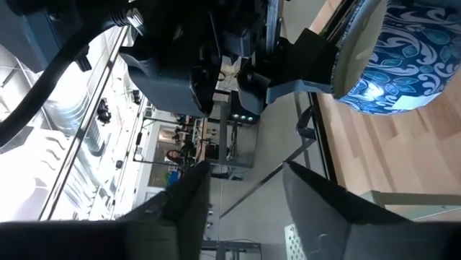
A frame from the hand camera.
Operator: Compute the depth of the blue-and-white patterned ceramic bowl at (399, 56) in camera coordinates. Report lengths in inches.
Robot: 3.6 inches
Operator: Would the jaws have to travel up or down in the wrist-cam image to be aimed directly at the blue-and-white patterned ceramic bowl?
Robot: up
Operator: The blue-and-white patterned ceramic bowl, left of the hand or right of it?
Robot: right
